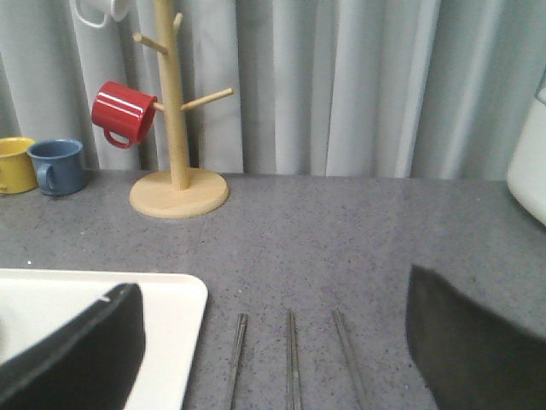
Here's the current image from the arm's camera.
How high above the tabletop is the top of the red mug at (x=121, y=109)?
about 16.4 cm

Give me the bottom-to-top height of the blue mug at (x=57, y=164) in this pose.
about 6.5 cm

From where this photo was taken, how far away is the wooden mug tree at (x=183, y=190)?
about 64.1 cm

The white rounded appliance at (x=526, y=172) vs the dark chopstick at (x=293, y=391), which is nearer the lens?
the dark chopstick

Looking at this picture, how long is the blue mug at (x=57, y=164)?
about 9.0 cm

